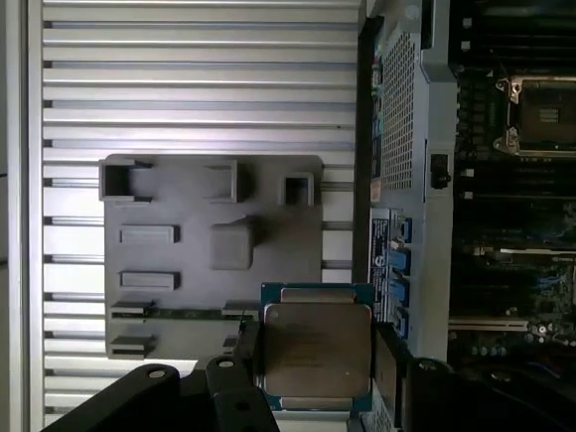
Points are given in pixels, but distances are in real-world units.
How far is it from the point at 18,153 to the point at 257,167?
24.8 centimetres

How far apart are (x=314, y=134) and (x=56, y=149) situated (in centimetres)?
26.5

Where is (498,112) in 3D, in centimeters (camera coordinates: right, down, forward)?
(19.7, -9.7, 36.6)

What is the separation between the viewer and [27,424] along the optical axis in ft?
1.34

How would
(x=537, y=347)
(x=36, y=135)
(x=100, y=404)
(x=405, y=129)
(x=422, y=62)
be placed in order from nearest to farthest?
1. (x=100, y=404)
2. (x=422, y=62)
3. (x=405, y=129)
4. (x=537, y=347)
5. (x=36, y=135)

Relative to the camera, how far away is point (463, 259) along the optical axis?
372mm

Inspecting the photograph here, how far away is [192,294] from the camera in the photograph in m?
0.40

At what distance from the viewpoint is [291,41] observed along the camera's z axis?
0.39 metres

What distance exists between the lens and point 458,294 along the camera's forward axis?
0.37m

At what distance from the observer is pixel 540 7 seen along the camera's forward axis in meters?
0.35

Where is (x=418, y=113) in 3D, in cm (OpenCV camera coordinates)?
(7.8, -6.1, 23.5)

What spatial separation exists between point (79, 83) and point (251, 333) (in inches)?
14.42

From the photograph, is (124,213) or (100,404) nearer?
(100,404)

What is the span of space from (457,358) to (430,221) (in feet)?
0.70

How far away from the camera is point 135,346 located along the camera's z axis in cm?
37.6

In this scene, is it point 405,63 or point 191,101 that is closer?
point 405,63

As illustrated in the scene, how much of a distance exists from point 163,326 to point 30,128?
9.62 inches

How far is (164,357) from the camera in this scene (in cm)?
40.1

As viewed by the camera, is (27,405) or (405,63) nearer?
(405,63)

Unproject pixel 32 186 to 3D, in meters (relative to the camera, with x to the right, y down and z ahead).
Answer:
(-0.264, -0.031, 0.400)

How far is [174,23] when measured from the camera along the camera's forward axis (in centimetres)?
39.2

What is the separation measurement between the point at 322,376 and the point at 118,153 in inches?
13.03

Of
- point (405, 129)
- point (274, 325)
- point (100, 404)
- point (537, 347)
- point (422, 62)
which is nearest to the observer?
point (100, 404)
